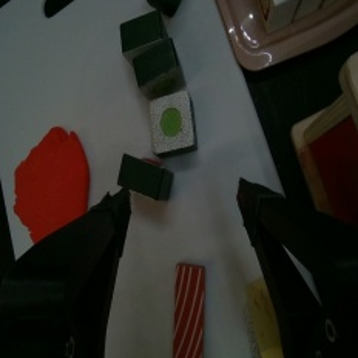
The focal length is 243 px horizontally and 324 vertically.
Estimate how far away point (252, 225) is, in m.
0.129
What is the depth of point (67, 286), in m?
0.072
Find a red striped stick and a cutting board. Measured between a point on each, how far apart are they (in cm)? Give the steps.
Red striped stick: at (188, 306), depth ≈ 20.4 cm
Cutting board: at (67, 62), depth ≈ 26.6 cm
Gap in the image plane ≈ 21.8 cm
Depth gap = 26.6 - 20.4 = 6.2 cm
Total distance = √(gap in the image plane² + depth gap²) = √(21.8² + 6.2²) = 22.7 cm
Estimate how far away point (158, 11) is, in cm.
20.4
